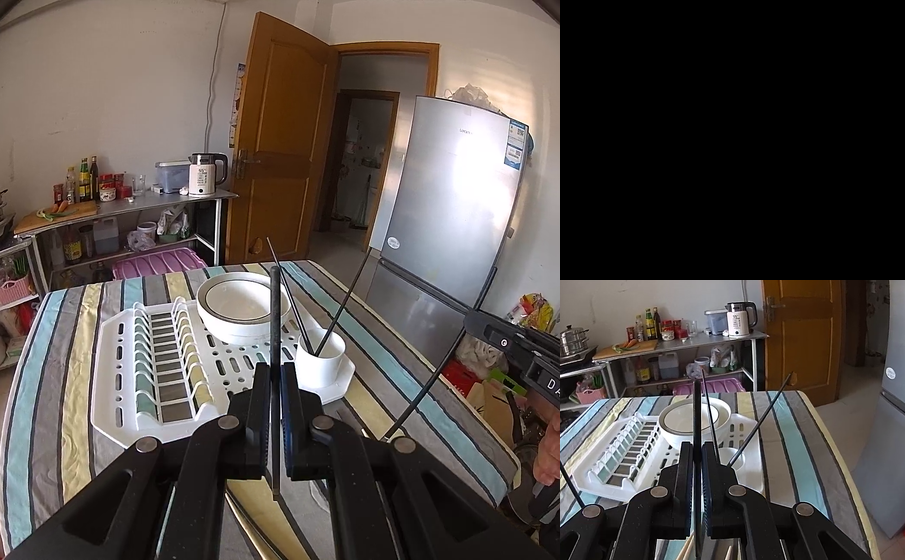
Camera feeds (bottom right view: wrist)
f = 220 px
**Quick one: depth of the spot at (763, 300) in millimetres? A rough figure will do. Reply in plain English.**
The scene depth at the spot at (763, 300) is 1362 millimetres.

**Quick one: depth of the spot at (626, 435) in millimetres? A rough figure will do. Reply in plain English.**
The scene depth at the spot at (626, 435) is 515 millimetres.

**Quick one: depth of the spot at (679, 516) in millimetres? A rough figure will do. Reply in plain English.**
The scene depth at the spot at (679, 516) is 72 millimetres.

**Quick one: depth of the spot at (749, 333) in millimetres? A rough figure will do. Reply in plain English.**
The scene depth at the spot at (749, 333) is 1389 millimetres.

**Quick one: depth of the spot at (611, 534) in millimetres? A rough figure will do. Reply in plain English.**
The scene depth at the spot at (611, 534) is 63 millimetres.

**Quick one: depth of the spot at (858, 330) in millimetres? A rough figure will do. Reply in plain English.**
The scene depth at the spot at (858, 330) is 2558 millimetres.

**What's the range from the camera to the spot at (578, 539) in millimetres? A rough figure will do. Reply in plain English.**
Relative to the camera, the spot at (578, 539) sits at a depth of 49 millimetres.

